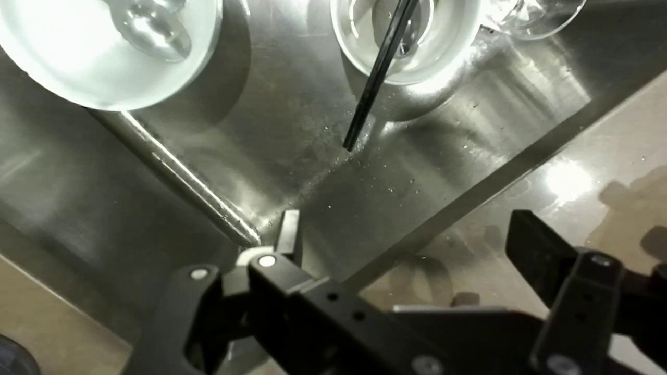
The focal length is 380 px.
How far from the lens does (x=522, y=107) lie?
361mm

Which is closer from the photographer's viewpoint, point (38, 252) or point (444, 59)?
point (38, 252)

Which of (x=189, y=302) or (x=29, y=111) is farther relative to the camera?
(x=29, y=111)

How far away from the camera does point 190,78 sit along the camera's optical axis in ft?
0.95

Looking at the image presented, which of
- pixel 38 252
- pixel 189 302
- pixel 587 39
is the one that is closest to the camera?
pixel 189 302

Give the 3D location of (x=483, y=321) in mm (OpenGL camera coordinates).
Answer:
(36, -32, -92)

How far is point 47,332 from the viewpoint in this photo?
221 mm

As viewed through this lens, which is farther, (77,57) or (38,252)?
(77,57)

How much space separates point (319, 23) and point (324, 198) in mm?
167

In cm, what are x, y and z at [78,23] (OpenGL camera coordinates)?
(-19.8, 12.7, -29.5)

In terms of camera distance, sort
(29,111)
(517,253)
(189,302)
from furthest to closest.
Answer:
(29,111) > (517,253) > (189,302)

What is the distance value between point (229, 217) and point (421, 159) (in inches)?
8.00

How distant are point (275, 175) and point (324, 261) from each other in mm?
107

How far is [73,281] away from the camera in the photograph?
0.732 feet

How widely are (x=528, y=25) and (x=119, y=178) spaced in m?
0.35

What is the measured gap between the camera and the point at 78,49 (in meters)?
0.30

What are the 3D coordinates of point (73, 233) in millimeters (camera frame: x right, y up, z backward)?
(-174, -30, -253)

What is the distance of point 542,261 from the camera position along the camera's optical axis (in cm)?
13.5

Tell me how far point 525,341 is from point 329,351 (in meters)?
0.04

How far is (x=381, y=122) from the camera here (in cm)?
37.4

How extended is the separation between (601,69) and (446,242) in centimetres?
22.9

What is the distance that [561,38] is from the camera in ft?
1.11

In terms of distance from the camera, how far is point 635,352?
24.9 centimetres
